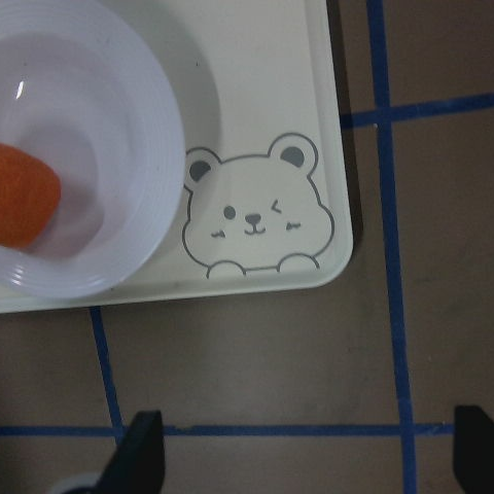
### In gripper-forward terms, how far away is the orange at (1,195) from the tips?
Still 0.161 m.

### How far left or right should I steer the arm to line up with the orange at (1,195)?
0.189 m to the left to line up with the orange at (1,195).

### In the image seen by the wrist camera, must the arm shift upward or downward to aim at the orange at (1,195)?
It's up.

